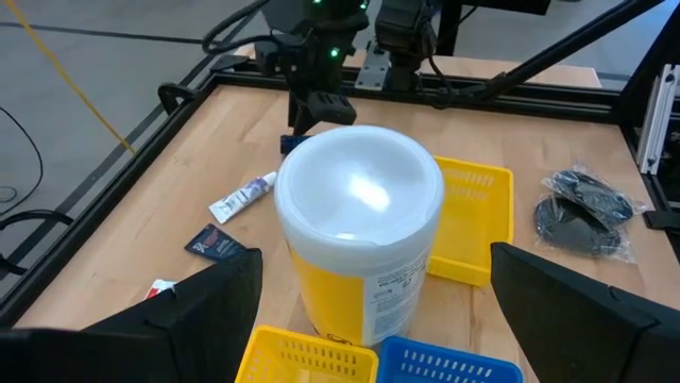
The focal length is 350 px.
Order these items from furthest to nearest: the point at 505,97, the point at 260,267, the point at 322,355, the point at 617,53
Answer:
the point at 617,53 > the point at 505,97 > the point at 322,355 > the point at 260,267

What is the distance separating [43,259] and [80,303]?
0.080 meters

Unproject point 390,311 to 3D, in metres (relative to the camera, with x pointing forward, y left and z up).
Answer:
(0.248, -0.035, -0.084)

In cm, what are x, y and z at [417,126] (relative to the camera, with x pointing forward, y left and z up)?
(57.7, -12.5, 11.6)

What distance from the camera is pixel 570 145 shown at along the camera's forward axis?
53.0 centimetres

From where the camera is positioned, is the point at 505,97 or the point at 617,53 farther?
the point at 617,53

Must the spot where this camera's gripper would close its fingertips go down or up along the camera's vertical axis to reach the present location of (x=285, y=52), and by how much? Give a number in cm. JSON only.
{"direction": "up", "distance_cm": 18.1}

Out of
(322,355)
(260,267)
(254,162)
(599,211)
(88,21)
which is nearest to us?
(260,267)

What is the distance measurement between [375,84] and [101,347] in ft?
2.060

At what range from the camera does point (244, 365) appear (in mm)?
288

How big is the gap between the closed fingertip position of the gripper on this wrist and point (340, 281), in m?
0.104

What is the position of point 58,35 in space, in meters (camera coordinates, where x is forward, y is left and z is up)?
(2.814, 2.346, 1.320)

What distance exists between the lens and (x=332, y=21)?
36.5 cm

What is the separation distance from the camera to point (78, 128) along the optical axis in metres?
2.013

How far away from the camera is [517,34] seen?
2.309m

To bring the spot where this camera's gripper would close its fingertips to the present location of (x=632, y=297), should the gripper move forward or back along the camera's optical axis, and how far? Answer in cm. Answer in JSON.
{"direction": "back", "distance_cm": 4.0}

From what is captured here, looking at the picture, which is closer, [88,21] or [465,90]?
[465,90]

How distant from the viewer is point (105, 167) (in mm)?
1777

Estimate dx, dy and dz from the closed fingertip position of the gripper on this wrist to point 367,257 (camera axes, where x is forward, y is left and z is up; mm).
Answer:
(79, -3, -15)

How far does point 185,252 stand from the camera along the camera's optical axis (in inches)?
16.97

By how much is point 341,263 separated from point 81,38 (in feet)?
11.801

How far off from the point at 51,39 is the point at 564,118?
3698mm

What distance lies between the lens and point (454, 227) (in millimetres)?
443

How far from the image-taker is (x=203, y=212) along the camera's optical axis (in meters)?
0.473

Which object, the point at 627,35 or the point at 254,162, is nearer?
the point at 254,162

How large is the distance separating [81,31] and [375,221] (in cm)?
375.8

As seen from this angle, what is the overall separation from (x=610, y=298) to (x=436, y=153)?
1.569 feet
